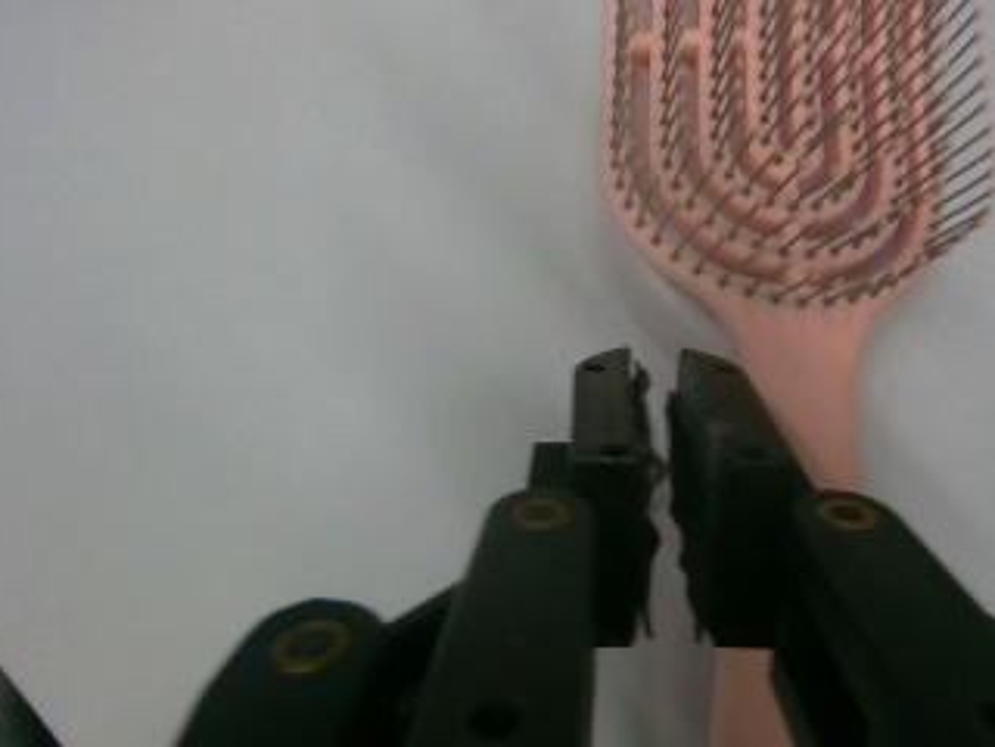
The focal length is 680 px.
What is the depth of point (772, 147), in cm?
13.2
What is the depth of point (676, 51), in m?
0.14
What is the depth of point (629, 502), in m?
0.07
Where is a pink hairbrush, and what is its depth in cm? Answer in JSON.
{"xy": [794, 129], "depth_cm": 13.3}
